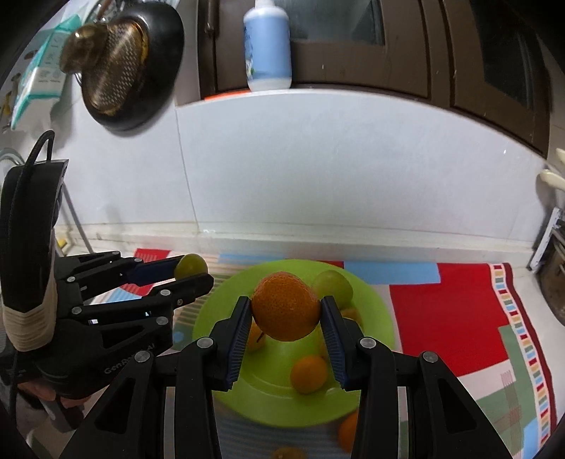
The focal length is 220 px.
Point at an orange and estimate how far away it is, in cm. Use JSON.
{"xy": [285, 308], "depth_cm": 10.0}
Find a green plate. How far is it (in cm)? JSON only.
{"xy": [263, 395], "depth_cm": 16.2}
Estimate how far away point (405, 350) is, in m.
0.196
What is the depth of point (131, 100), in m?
0.188
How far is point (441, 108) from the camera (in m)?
0.227
